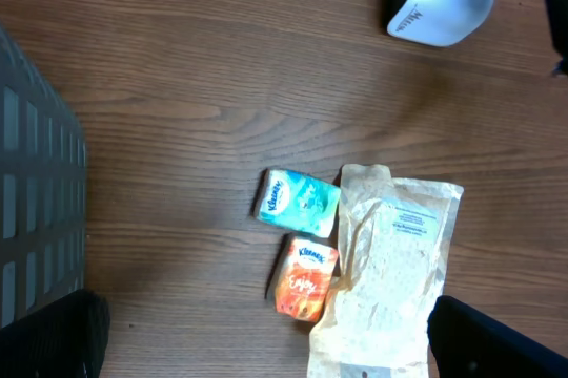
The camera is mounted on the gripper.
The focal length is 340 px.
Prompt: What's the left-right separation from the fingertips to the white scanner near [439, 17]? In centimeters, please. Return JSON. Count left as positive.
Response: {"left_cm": -17.2}

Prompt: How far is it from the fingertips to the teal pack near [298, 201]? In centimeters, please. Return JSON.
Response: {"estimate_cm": 23.6}

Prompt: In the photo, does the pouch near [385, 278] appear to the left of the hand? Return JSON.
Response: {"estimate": false}

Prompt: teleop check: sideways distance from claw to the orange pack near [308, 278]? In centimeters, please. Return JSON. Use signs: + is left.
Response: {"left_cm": -4.2}

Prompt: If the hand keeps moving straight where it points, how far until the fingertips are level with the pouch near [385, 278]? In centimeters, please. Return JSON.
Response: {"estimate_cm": 19.4}

